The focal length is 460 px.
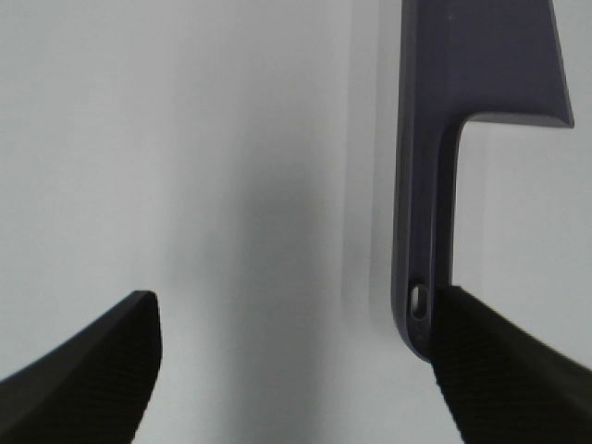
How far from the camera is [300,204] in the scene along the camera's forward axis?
0.276 meters

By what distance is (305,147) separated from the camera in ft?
0.912

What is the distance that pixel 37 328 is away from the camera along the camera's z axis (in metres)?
0.249

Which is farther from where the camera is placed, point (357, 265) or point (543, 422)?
point (357, 265)

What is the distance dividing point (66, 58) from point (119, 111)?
1.58 inches

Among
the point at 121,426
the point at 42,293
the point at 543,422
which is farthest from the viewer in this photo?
the point at 42,293

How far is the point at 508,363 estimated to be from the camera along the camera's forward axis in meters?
0.085

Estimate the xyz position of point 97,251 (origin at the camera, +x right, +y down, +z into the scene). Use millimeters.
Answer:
(-109, 27, 255)

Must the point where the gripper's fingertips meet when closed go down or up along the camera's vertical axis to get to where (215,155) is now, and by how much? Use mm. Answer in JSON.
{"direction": "up", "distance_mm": 59}

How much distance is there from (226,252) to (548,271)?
0.212 m

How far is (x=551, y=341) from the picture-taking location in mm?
303

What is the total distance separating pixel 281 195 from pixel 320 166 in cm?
3.0

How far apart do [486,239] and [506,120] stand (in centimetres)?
7.9

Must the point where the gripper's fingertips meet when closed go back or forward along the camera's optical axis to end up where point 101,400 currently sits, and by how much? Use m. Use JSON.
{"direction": "back", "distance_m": 0.033}

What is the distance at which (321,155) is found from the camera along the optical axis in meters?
0.280

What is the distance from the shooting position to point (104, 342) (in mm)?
90

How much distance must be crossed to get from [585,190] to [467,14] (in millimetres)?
143

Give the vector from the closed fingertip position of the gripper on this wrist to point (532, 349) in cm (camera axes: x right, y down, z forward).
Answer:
(4.5, -0.4, -3.3)

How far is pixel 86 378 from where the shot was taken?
81 mm

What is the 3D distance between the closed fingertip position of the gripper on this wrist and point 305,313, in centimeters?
15.7

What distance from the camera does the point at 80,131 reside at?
256 millimetres

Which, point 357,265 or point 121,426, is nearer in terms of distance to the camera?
point 121,426

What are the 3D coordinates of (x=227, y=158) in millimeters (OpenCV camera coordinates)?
(-40, -26, 269)

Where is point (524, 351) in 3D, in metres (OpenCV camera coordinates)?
(0.043, 0.028, 0.087)

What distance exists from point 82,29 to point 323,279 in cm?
19.9

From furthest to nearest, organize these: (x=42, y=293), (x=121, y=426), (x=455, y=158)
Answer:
(x=455, y=158), (x=42, y=293), (x=121, y=426)

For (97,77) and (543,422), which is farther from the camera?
(97,77)
